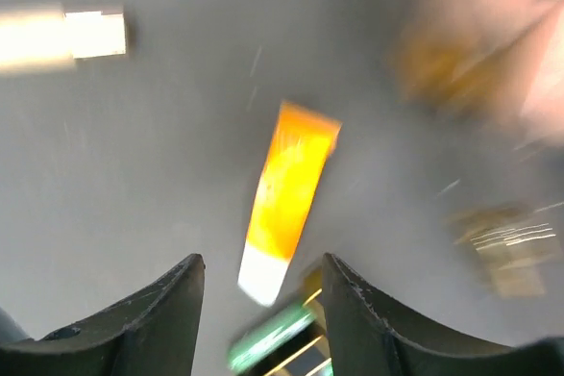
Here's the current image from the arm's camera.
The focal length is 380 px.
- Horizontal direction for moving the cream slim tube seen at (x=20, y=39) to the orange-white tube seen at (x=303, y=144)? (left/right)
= right
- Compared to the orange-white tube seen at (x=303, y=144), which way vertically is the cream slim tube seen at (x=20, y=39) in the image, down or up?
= up
